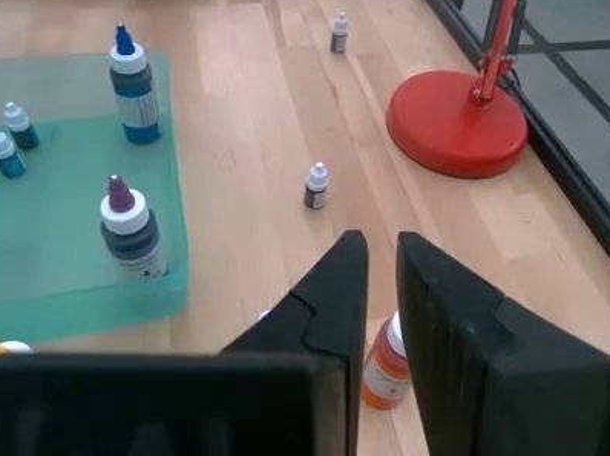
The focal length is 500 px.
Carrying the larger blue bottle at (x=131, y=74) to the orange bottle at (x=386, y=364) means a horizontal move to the right in the frame.
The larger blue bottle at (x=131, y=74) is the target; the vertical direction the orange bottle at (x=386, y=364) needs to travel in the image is up.
